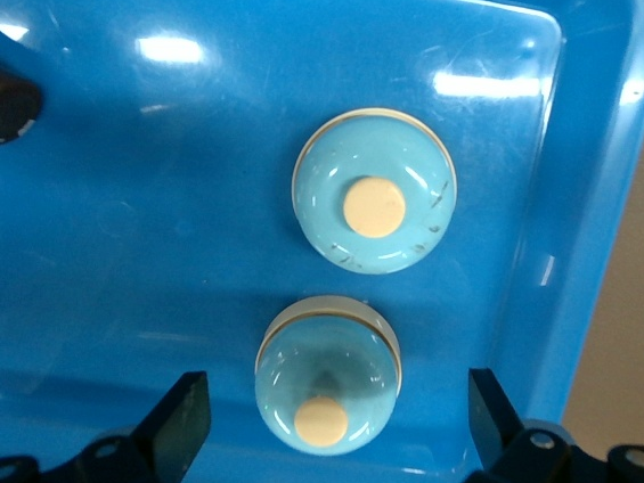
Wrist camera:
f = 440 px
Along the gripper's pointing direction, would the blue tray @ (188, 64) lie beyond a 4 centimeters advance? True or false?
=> false
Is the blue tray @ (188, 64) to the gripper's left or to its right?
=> left
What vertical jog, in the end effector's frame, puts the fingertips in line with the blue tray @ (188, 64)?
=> 11.8 centimeters up
